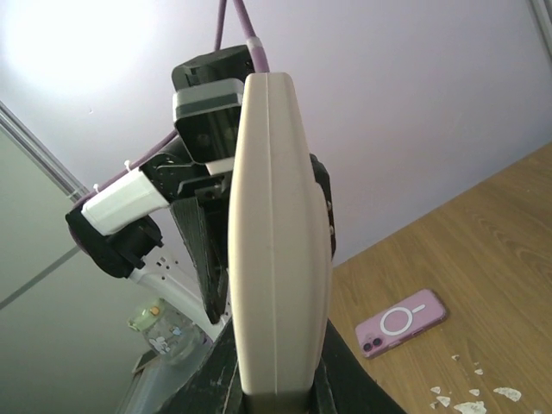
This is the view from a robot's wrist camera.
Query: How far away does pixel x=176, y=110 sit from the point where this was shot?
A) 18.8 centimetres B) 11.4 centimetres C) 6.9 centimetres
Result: A) 18.8 centimetres
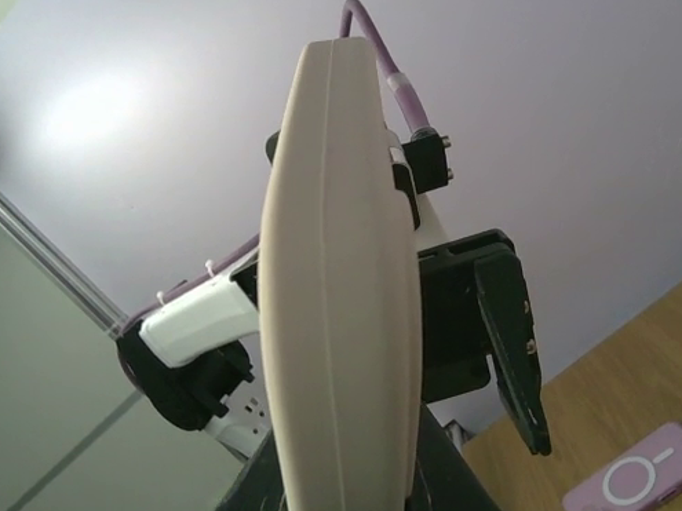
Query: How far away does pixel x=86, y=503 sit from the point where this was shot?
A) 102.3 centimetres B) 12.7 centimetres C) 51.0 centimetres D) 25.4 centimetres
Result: A) 102.3 centimetres
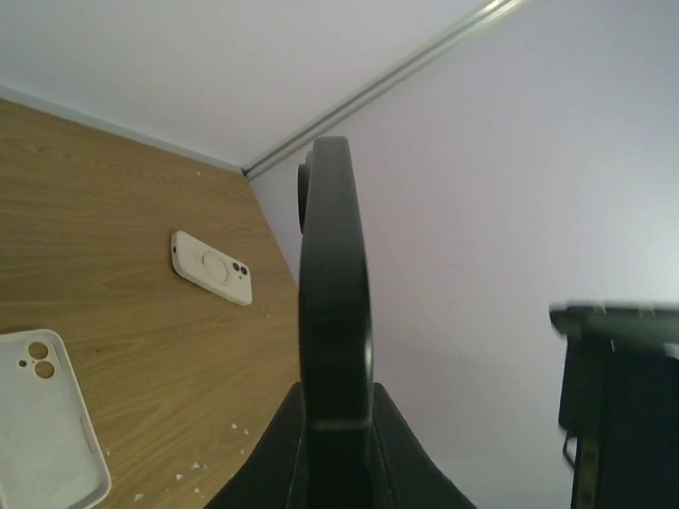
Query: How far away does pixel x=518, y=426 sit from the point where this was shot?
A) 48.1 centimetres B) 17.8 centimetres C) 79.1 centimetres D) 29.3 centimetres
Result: C) 79.1 centimetres
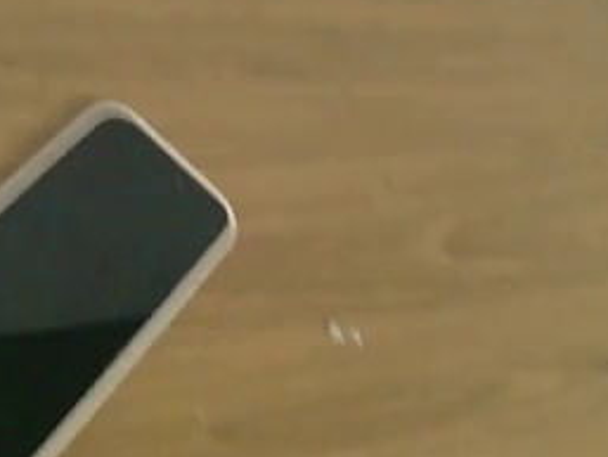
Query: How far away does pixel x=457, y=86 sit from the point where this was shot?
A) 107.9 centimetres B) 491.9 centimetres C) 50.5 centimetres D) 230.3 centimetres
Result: C) 50.5 centimetres
